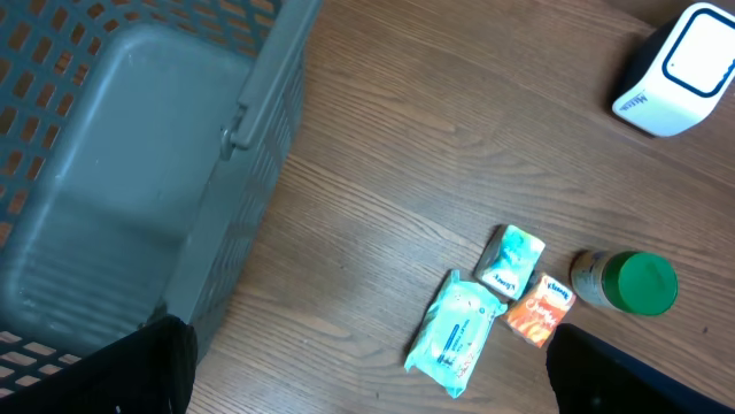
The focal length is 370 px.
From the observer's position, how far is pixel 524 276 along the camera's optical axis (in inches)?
16.87

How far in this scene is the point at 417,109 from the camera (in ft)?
1.532

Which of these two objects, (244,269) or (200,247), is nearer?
(200,247)

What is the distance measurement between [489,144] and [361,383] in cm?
32.9

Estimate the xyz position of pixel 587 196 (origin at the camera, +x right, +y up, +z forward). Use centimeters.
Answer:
(27.8, 1.6, 47.4)

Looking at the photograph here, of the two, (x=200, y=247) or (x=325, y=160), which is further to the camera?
(x=325, y=160)

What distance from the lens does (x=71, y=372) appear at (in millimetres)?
64

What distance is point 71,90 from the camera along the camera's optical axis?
0.393m

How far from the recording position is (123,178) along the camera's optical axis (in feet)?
1.353

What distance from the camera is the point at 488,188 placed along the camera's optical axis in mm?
465

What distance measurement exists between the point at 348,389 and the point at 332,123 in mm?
315

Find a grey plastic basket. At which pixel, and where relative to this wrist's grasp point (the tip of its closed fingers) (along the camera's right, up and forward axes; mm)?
(126, 173), offset (-270, 73, 318)

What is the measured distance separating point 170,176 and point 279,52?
0.296 m

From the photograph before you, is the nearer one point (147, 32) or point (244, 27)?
point (244, 27)

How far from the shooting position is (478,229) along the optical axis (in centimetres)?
45.9

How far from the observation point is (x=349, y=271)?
0.443 meters

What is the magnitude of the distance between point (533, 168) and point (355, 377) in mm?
336

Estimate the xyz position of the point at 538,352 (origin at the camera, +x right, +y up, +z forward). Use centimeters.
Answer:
(20.4, -17.5, 45.0)
